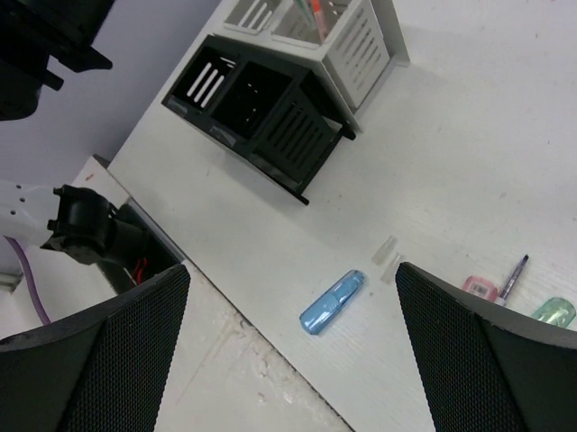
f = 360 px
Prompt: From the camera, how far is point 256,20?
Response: approximately 46.0 centimeters

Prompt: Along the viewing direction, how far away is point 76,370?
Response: approximately 7.2 centimeters

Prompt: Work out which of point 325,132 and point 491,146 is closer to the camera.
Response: point 491,146

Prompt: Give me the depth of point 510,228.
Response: approximately 32.8 centimeters

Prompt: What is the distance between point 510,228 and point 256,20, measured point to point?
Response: approximately 39.2 centimeters

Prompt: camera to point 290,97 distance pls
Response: approximately 34.2 centimeters

